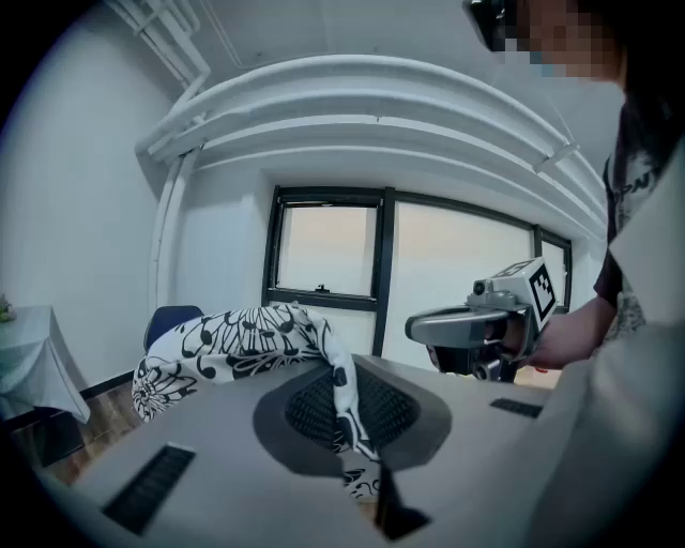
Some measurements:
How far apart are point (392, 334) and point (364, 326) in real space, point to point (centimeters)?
21.8 centimeters

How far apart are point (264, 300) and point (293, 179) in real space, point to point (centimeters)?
95.7 centimeters

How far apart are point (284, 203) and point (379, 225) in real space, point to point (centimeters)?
77.0 centimeters

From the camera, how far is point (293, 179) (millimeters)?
1087 millimeters

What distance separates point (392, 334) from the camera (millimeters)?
1144 millimeters

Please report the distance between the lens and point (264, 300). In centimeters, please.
118.5 centimeters

